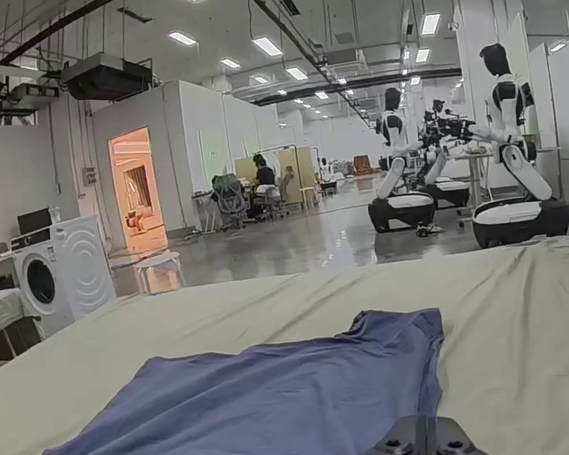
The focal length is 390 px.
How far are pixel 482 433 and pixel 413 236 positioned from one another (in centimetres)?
363.2

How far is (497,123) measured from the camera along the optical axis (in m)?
2.407

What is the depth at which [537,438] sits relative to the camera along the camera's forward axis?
30.8 cm

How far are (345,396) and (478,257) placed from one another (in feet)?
2.392

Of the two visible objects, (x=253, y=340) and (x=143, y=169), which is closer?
(x=253, y=340)

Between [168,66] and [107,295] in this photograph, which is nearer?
[107,295]

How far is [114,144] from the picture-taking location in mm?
8376

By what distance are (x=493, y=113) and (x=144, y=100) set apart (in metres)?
7.351

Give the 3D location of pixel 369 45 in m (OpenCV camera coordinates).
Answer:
(1.775, -4.418, 8.633)

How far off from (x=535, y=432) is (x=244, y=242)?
574.1 cm

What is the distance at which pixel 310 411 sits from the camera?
502mm

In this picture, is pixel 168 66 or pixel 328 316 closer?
pixel 328 316

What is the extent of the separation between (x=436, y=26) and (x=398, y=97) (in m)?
4.209

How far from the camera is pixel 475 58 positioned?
552.8 cm

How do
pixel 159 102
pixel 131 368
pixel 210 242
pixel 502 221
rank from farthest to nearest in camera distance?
pixel 159 102
pixel 210 242
pixel 502 221
pixel 131 368

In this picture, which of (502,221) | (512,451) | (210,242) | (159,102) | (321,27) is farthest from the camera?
(321,27)

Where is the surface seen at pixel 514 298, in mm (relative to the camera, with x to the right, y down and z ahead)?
(463, 146, 684)

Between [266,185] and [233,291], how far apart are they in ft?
22.428

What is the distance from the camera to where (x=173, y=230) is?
8.294 m

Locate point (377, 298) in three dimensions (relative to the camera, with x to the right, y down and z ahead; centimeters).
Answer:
(21.7, 16.9, 88.9)

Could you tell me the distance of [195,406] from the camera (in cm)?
57.4

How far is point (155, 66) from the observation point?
871.5 cm

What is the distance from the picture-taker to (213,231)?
25.743 feet
